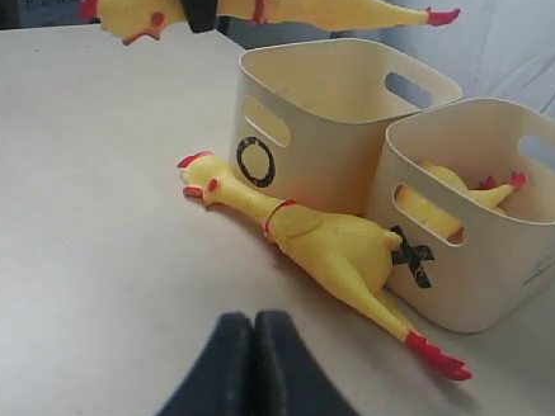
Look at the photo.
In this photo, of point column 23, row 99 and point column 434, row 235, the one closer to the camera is point column 434, row 235.
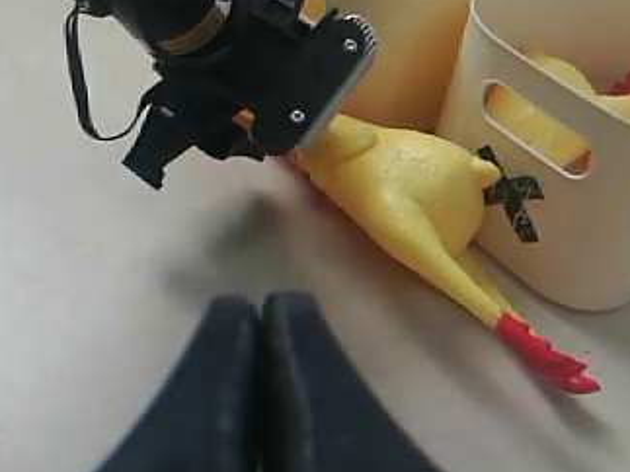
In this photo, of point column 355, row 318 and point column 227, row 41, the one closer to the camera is point column 227, row 41.
